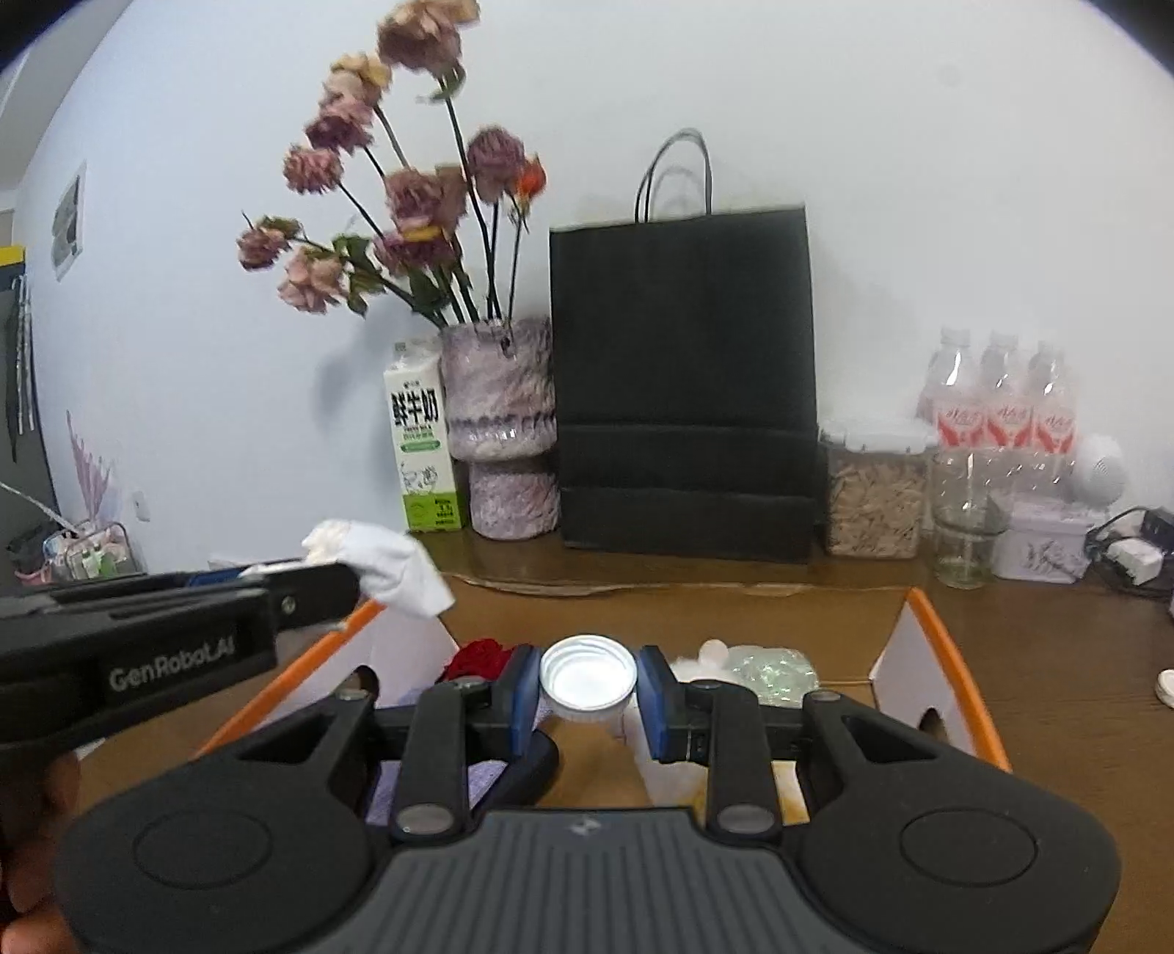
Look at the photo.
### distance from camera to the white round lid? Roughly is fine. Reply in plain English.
Looks like 12cm.

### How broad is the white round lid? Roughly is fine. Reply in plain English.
2cm or so.

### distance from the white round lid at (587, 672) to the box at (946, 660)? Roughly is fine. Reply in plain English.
Roughly 20cm.

